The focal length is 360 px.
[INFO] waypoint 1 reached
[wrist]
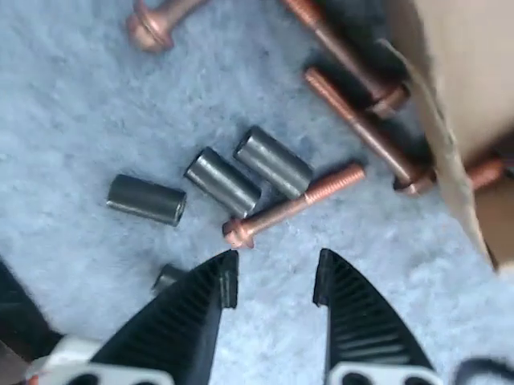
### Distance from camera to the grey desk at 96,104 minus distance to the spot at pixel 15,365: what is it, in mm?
-74

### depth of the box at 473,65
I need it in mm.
146

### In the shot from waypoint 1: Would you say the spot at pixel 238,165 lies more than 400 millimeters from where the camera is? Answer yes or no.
No.

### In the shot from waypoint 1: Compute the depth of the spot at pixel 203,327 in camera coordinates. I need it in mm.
90

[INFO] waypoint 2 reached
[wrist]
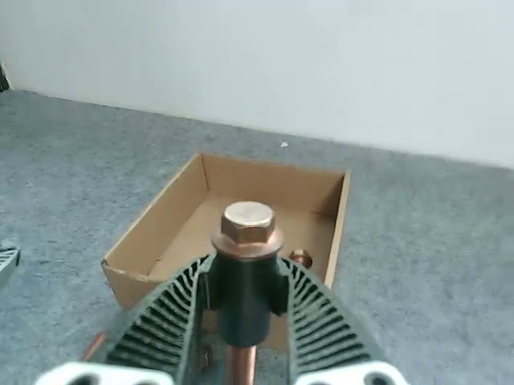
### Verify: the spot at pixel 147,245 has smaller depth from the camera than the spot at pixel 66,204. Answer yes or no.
Yes.

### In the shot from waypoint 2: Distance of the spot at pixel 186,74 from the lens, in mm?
521

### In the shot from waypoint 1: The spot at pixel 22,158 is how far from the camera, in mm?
183

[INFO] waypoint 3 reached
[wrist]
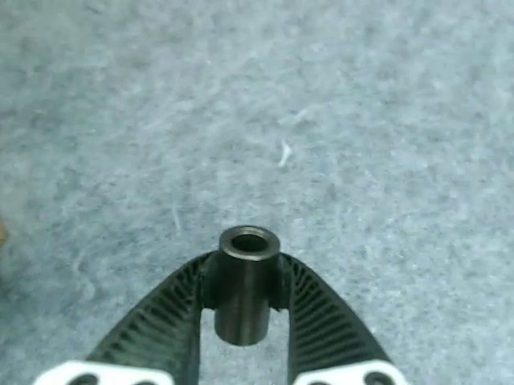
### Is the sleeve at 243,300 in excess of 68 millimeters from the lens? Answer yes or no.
Yes.

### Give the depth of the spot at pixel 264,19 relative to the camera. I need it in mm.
173

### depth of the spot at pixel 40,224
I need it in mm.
179

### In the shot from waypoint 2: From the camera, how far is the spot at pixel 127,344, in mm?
80

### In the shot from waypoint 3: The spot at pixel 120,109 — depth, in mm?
178

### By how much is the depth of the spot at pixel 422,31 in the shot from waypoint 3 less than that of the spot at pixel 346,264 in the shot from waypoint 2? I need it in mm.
145

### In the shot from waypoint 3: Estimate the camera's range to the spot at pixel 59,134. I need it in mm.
180

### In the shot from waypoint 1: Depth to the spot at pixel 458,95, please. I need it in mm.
152

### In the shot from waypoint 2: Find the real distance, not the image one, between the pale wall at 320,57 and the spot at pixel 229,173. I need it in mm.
185

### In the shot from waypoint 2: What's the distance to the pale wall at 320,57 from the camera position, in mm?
437

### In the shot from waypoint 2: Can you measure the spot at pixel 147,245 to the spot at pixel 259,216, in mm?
220

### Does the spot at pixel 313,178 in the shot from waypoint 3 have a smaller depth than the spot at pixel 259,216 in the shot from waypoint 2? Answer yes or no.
No.

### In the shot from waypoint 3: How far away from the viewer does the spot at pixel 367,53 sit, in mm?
168

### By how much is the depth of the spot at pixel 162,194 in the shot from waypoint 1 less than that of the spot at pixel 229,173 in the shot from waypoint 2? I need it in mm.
204

